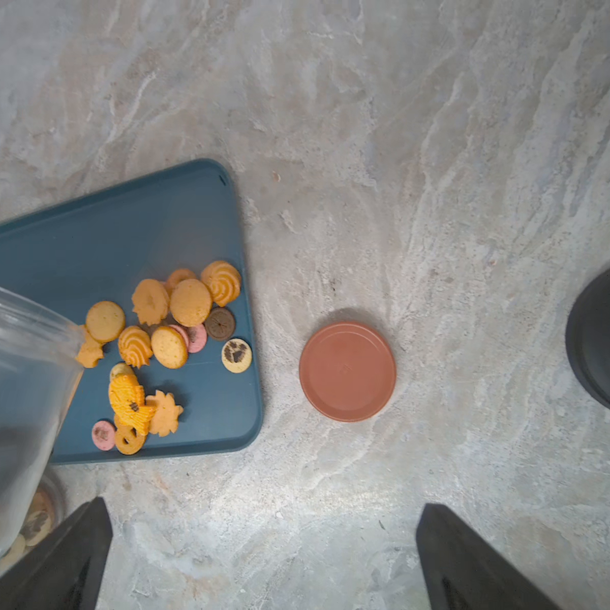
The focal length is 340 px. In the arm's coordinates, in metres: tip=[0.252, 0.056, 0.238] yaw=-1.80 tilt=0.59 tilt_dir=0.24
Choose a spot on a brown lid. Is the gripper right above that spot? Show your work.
Brown lid: at (346, 371)
Where the gripper would land: (334, 400)
Error right in the image ≈ 0.010 m
Error up in the image ≈ 0.023 m
Image right, in the arm's axes = (cos(yaw), sin(yaw)) = (cos(-1.80), sin(-1.80)) = (-0.227, -0.974)
Image up, in the arm's axes = (-sin(yaw), cos(yaw)) = (0.974, -0.227)
Move = error right × image right + error up × image up = 0.010 × (-0.227, -0.974) + 0.023 × (0.974, -0.227) = (0.020, -0.015) m
New position = tip + move = (0.252, 0.056) + (0.020, -0.015) = (0.272, 0.041) m
Distance to move = √(0.020² + (-0.015)²) = 0.025 m
Lined up (within 0.02 m)? 0.025 ≥ 0.02, so no
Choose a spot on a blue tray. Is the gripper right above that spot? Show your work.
Blue tray: at (75, 255)
Where the gripper would land: (334, 400)
Error right in the image ≈ -0.291 m
Error up in the image ≈ 0.138 m
Image right, in the arm's axes = (cos(yaw), sin(yaw)) = (cos(-1.80), sin(-1.80)) = (-0.227, -0.974)
Image up, in the arm's axes = (-sin(yaw), cos(yaw)) = (0.974, -0.227)
Move = error right × image right + error up × image up = -0.291 × (-0.227, -0.974) + 0.138 × (0.974, -0.227) = (0.200, 0.252) m
New position = tip + move = (0.252, 0.056) + (0.200, 0.252) = (0.452, 0.308) m
Distance to move = √(0.200² + 0.252²) = 0.322 m
Lined up (within 0.02 m)? 0.322 ≥ 0.02, so no
